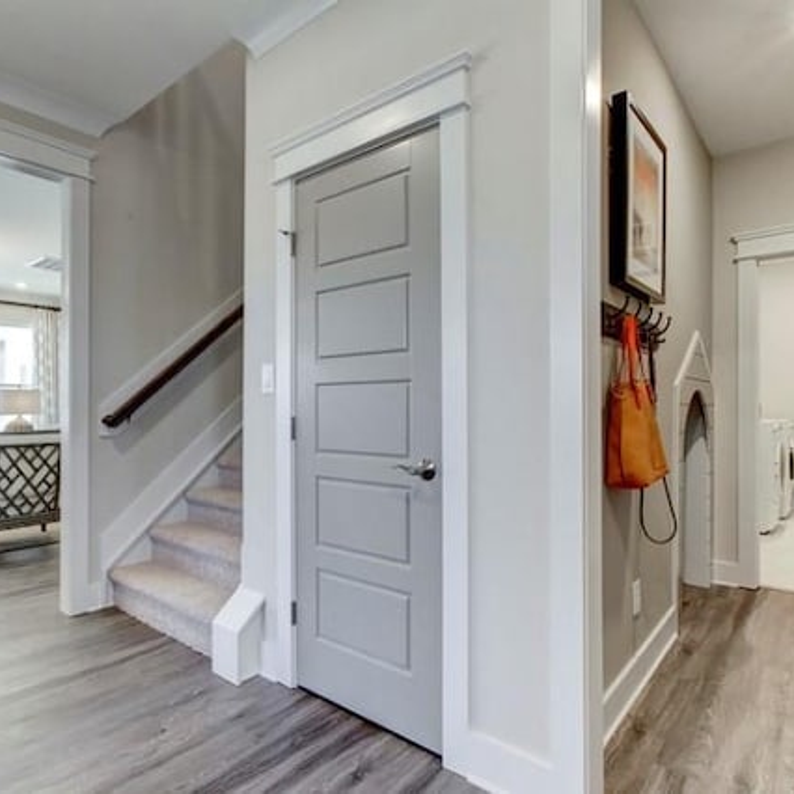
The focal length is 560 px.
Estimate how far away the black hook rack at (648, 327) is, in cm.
226.2
